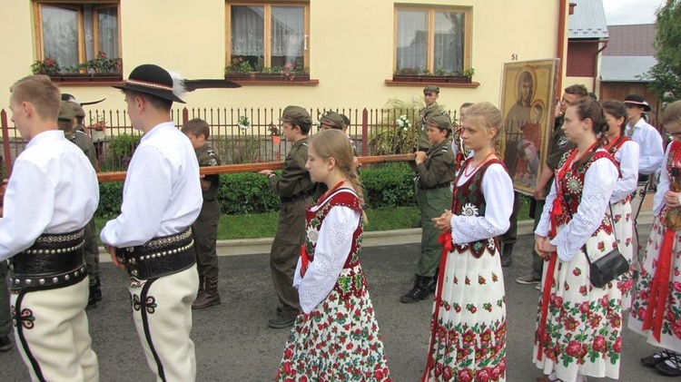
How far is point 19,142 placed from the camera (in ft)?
35.5

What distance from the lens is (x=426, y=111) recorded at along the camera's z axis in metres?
8.35

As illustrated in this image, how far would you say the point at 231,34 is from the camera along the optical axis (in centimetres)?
1212

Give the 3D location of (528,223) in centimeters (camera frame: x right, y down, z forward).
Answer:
(294, 51, 892)

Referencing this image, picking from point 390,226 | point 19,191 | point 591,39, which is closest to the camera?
point 19,191

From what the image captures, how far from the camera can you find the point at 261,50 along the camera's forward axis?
40.2ft

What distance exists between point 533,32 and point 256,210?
7.83 m

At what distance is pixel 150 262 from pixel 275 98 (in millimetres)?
9406

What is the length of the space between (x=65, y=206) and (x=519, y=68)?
188 inches

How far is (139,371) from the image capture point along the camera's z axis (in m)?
4.19

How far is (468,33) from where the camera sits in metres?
12.9

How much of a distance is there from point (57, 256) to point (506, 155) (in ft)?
16.1

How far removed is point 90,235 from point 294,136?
222 cm

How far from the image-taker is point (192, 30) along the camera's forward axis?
11625 millimetres

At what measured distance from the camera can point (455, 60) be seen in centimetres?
1312

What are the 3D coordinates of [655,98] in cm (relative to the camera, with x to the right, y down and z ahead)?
(1300, -383, 2355)

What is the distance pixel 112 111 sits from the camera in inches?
461

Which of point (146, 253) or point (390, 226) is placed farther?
point (390, 226)

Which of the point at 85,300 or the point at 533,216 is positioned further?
the point at 533,216

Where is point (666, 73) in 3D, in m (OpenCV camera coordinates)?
(11.75, -4.23, 20.56)

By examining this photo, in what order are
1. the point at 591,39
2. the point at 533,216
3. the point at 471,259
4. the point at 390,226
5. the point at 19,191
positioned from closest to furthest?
the point at 19,191 < the point at 471,259 < the point at 533,216 < the point at 390,226 < the point at 591,39

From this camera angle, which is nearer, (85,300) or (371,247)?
(85,300)

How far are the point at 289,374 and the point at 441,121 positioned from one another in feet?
9.83
